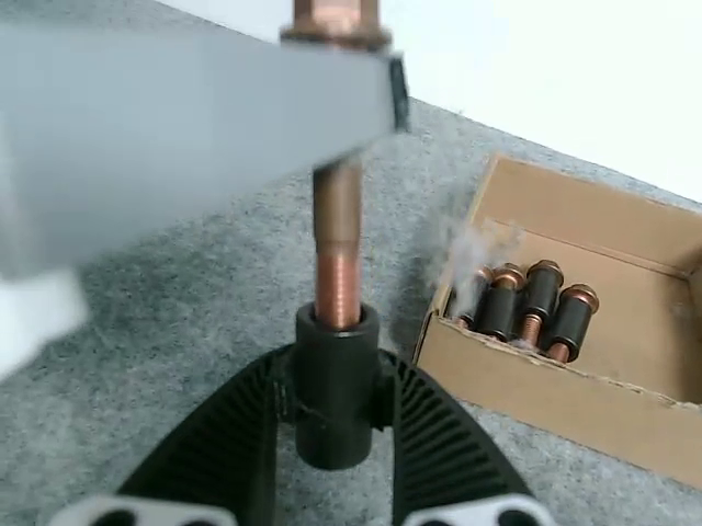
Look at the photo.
From this vantage point, how far off is the black sleeve at <336, 386>?
(A) 107 mm
(B) 188 mm
-> A
how much behind the box at <547, 399> is the point at <608, 345>
(A) 61 mm
(B) 34 mm
-> A
What's the range from the camera to the point at <614, 338>?
(A) 588 mm
(B) 279 mm
-> B
What's the camera's distance to the point at <552, 164>?
(A) 202 mm
(B) 427 mm
-> B
Work out how far the box at <547, 399> is from the black sleeve at <336, 386>.
(A) 554 mm
(B) 279 mm
(C) 1101 mm
(D) 141 mm
-> D
Compare the depth of the point at <295, 391> and the point at <471, 409>; which is closer to the camera?
(A) the point at <471, 409>
(B) the point at <295, 391>
-> B
How distant is the point at <552, 164> from the point at <136, 504>?
(A) 423 mm
(B) 123 mm
(C) 229 mm
-> A
